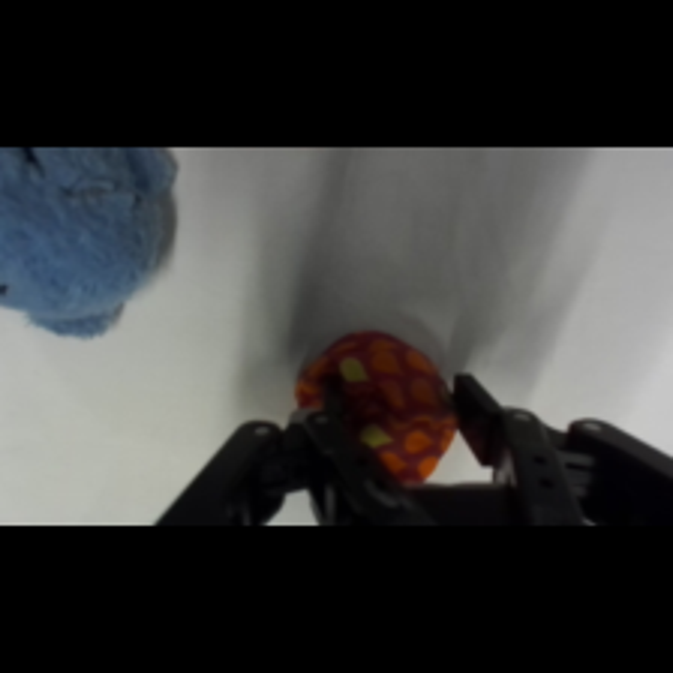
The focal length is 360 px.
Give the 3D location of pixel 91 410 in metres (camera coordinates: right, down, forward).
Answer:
(-0.110, 0.031, 0.163)

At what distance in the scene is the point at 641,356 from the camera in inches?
6.94

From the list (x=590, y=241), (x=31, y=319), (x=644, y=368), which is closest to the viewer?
(x=31, y=319)

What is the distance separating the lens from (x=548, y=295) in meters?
0.16

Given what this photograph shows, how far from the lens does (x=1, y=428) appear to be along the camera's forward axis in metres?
0.16

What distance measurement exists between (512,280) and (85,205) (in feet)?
0.52

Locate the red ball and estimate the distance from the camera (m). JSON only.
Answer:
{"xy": [380, 404], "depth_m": 0.127}

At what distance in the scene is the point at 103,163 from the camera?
0.11 metres

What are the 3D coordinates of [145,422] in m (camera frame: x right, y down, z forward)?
(-0.088, 0.037, 0.167)

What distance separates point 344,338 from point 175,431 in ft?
0.30

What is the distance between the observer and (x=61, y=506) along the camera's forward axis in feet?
0.59

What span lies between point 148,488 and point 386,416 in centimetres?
13.1

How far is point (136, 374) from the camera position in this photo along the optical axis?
0.521 ft

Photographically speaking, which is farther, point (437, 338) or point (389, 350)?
point (437, 338)

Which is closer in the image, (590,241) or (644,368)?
(590,241)

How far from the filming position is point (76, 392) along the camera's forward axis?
0.523 ft

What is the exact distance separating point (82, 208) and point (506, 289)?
158 mm

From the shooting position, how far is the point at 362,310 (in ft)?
0.52
